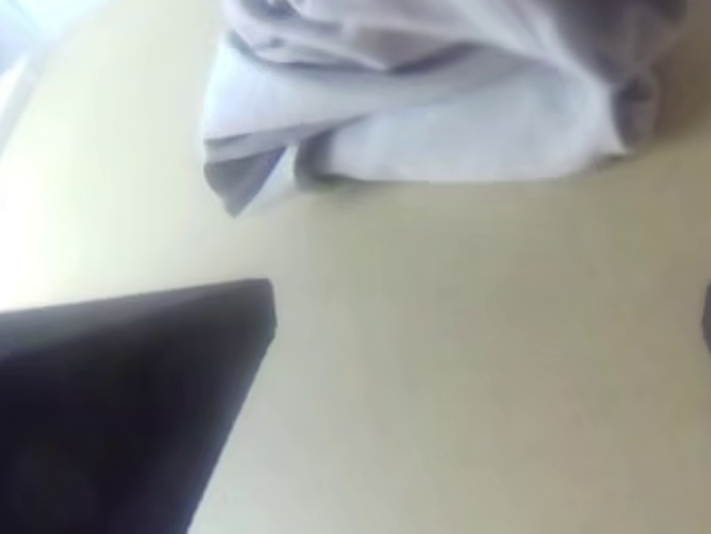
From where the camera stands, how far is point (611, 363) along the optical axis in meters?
0.231

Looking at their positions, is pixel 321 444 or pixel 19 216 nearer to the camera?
pixel 321 444

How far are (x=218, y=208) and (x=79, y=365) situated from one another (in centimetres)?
36.2

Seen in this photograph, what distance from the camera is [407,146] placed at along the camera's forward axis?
12.16 inches

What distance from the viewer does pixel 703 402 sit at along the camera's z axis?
0.204 m

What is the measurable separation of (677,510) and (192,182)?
0.363m

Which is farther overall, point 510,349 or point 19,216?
point 19,216

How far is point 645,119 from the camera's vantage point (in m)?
0.248

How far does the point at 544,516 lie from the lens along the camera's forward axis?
225 millimetres

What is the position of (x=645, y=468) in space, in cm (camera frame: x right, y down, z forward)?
(9.1, 7.0, 20.8)

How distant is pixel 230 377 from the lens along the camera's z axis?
0.103 metres

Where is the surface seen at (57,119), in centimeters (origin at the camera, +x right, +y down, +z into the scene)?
(-34.2, -14.7, 72.0)

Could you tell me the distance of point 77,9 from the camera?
1078mm

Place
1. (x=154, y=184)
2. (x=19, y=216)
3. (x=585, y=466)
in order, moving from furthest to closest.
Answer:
(x=19, y=216)
(x=154, y=184)
(x=585, y=466)

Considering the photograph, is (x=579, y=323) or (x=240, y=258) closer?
(x=579, y=323)

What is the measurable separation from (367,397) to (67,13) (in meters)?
1.074

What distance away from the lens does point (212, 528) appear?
0.321 meters

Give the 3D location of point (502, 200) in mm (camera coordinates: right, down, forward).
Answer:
(63, -28, 290)

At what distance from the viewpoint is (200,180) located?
0.455 metres

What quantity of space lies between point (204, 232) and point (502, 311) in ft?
0.725

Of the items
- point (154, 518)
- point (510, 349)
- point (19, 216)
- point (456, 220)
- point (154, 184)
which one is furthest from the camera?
point (19, 216)

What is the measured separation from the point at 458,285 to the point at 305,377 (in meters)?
0.087

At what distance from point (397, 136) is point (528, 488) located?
0.164 meters
